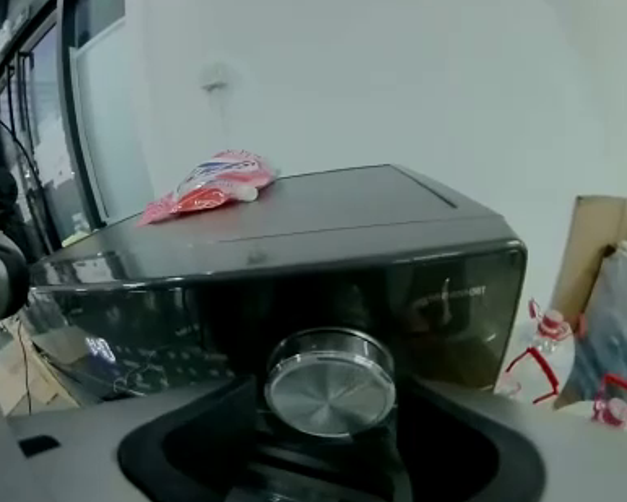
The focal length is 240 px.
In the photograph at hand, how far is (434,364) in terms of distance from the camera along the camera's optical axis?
0.11m

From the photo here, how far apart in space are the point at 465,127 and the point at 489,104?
0.12 metres

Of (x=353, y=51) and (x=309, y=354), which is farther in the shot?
(x=353, y=51)

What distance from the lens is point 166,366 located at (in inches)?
5.27

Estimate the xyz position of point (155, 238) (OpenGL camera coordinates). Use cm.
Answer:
(-13.5, 1.2, -18.9)

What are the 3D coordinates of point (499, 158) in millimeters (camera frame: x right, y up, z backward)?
(628, 323, -681)

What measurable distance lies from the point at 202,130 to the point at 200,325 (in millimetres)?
922

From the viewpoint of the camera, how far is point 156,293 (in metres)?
0.12

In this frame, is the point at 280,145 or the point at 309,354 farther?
the point at 280,145

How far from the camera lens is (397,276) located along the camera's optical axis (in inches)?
3.94

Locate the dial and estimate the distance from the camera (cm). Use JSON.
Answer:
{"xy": [328, 384], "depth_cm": 9.5}

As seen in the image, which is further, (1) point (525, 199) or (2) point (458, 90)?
(1) point (525, 199)

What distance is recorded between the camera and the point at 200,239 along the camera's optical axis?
0.501 ft

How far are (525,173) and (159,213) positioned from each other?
105.9 cm

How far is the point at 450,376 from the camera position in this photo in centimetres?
11.6

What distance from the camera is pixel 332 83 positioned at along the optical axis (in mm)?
692

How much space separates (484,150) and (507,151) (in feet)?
0.29

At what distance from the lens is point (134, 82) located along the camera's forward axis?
0.76 m
